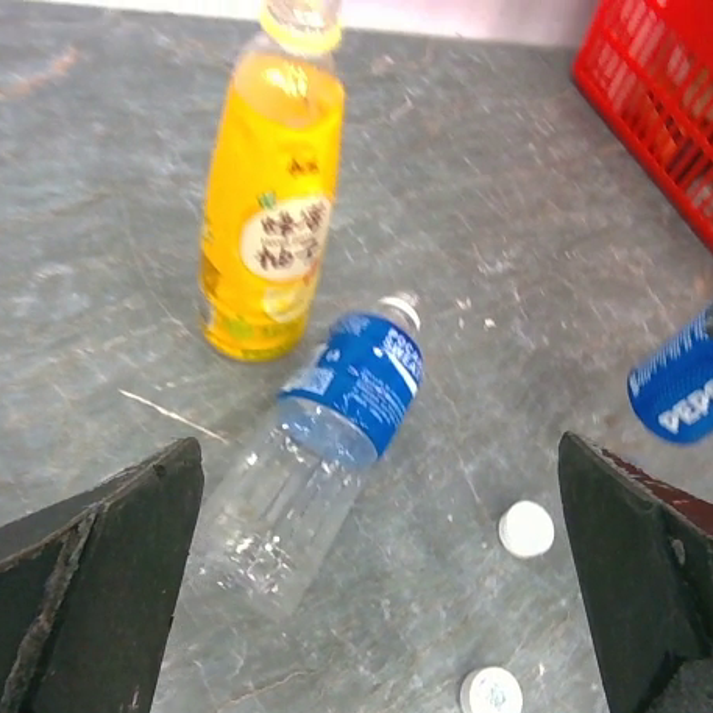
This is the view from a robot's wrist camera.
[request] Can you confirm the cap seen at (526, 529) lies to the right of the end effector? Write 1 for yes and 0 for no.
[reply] 1
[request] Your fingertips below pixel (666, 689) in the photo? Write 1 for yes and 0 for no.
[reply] 0.
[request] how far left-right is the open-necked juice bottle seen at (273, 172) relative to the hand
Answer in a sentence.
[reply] Relative to the jaws, the side-to-side position of the open-necked juice bottle seen at (273, 172) is 4.6cm to the left.
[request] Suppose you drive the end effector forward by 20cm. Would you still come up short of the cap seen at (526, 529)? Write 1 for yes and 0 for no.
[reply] 0
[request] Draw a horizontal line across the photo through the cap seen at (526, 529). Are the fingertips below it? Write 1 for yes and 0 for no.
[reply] 0.
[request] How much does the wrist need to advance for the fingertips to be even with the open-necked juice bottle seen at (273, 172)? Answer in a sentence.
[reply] To be level with the open-necked juice bottle seen at (273, 172), the gripper must still advance 15.3cm.
